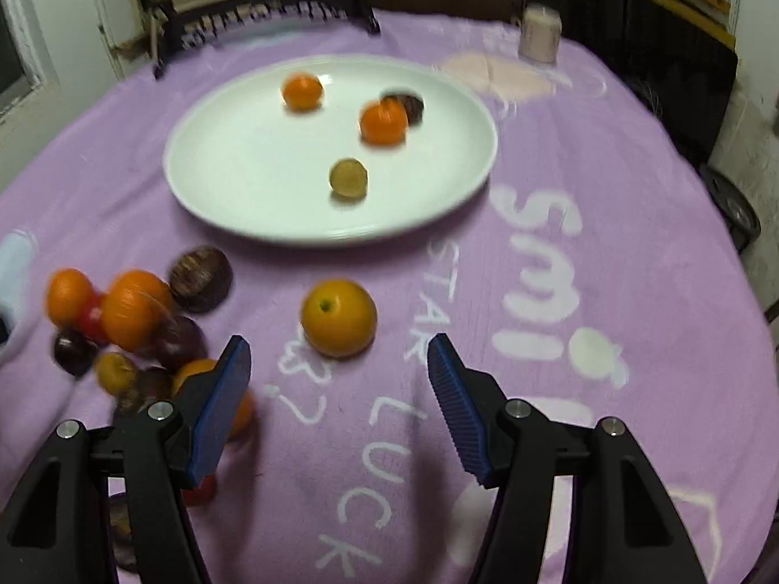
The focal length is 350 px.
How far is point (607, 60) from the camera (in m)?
1.724
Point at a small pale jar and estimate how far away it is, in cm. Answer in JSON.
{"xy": [539, 33], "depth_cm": 37.9}
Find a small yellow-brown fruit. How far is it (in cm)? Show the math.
Position in the image: (348, 177)
Endpoints: (348, 158), (348, 203)
Size in the image = 203 − 158 = 45 px
Physical size ≈ 2.9 cm
Depth = focal length × physical size ÷ size in the image = 350 × 2.9 ÷ 45 = 22.6 cm
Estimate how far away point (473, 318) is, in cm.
17.4
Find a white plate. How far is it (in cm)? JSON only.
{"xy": [245, 188], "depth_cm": 24.3}
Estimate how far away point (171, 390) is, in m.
0.135
